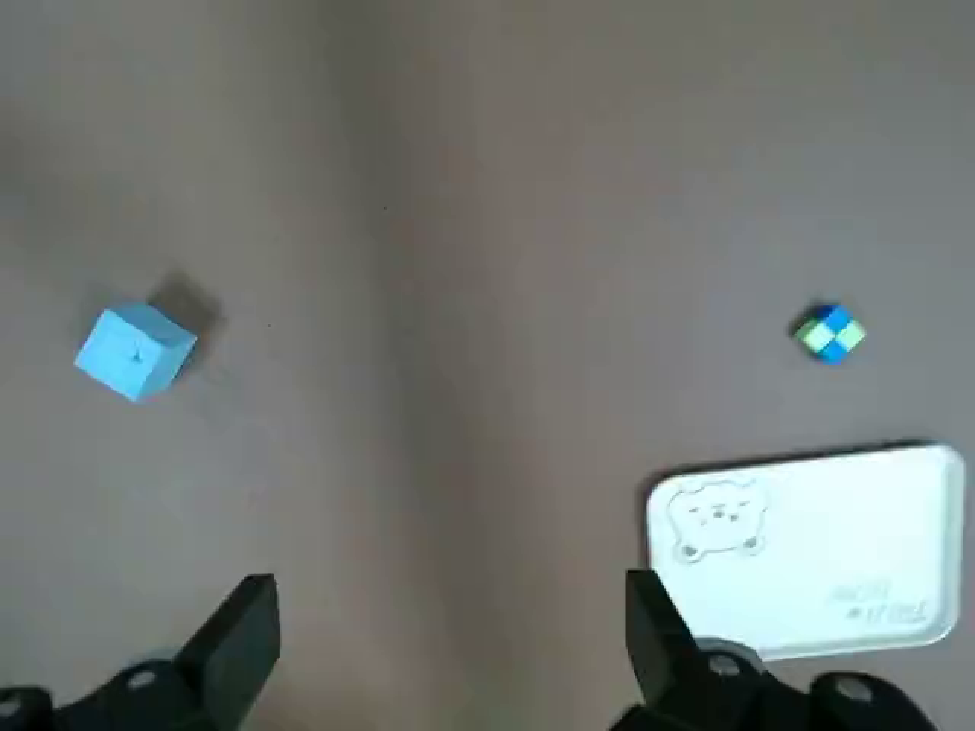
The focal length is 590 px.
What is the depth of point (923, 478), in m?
0.574
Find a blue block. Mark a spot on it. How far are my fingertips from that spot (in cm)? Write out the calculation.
Where the fingertips would meet: pixel (457, 574), depth ≈ 15.6 cm
Blue block: pixel (133, 351), depth ≈ 49.2 cm
Forward = object depth − fingertip depth = 49.2 − 15.6 = 33.6 cm
Right of the fingertips ≈ -29.1 cm
Down from the fingertips ≈ -6.9 cm
Straight-line distance = √(forward² + right² + down²) = √(33.6² + (-29.1)² + (-6.9)²) = 45.0 cm
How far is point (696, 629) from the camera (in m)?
0.616
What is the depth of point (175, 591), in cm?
60.8
